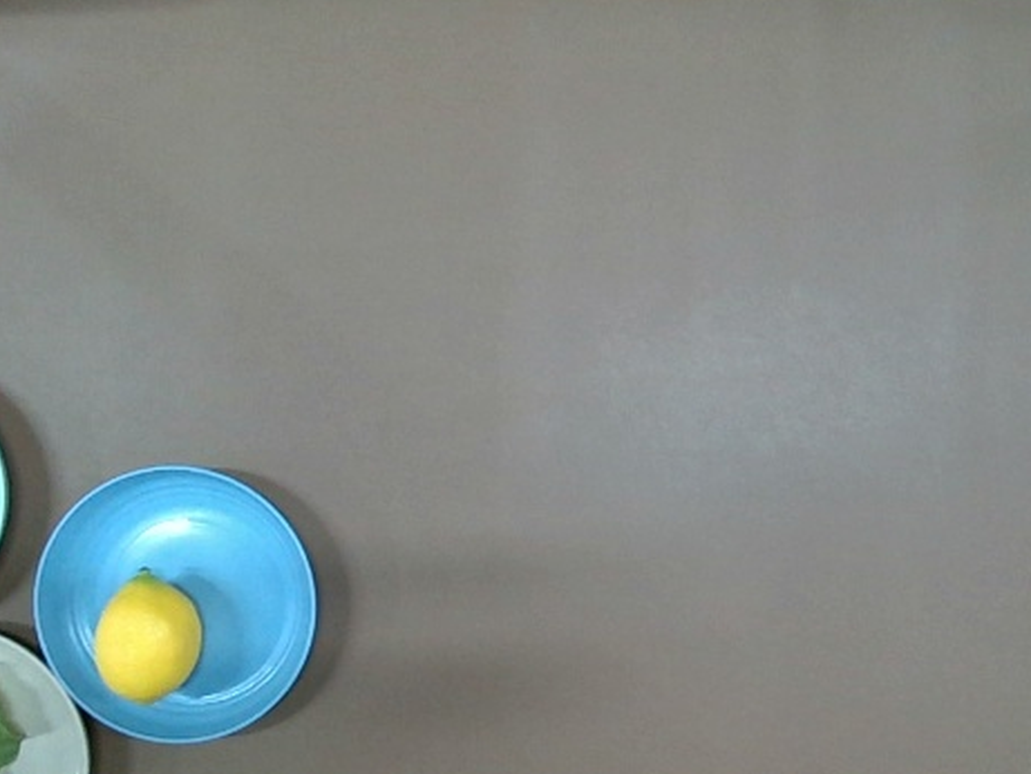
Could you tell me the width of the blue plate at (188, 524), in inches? 7.8 inches
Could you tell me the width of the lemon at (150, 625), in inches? 2.8 inches
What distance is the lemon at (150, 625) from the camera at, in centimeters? 57.9 centimeters
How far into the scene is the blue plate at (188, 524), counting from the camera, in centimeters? 62.8 centimeters
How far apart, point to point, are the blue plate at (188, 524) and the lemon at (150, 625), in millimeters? 82 millimeters
